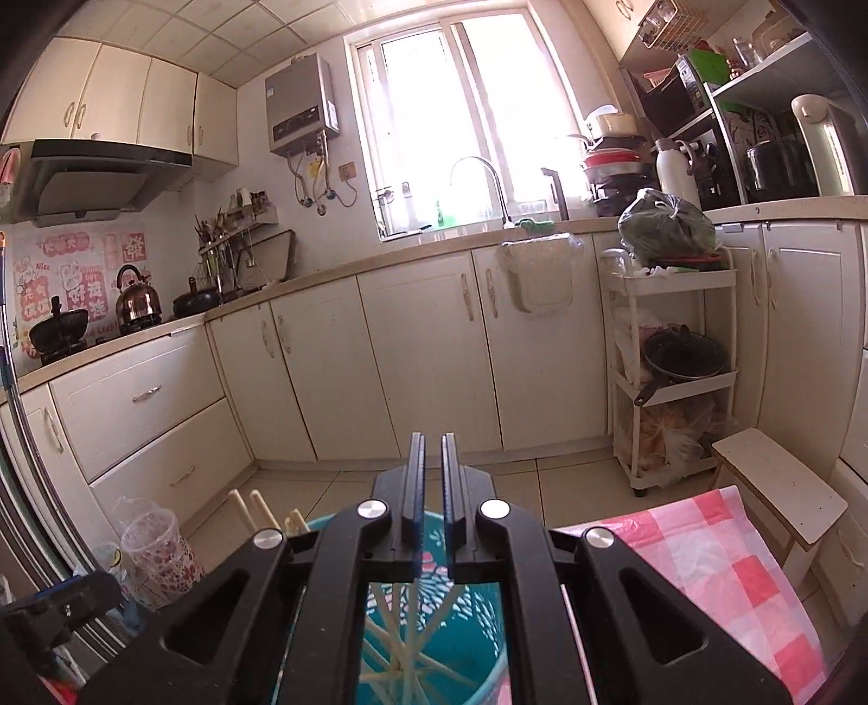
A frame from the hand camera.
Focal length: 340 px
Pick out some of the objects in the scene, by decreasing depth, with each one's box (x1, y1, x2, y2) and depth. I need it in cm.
1. black wok: [173, 277, 222, 319]; 123.8 cm
2. gray water heater: [265, 53, 339, 157]; 119.5 cm
3. black frying pan: [634, 325, 728, 407]; 77.2 cm
4. white thermos jug: [656, 138, 701, 209]; 74.6 cm
5. white rolling cart: [599, 248, 737, 496]; 70.0 cm
6. green plastic bag: [617, 188, 718, 266]; 59.5 cm

